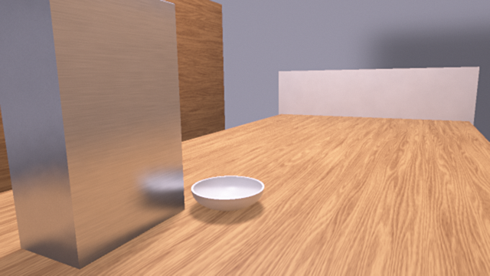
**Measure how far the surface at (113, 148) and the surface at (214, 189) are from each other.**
0.168 metres.

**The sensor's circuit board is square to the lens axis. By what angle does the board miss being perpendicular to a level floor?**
10 deg.

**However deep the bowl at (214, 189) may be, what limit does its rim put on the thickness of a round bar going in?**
0.083 metres.

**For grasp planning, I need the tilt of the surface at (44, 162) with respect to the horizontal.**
90 deg.

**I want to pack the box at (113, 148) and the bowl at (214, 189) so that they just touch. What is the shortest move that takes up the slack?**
0.009 metres.

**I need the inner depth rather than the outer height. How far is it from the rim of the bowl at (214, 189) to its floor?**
0.020 metres.

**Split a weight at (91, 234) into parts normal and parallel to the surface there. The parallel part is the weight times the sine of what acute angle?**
90 deg.

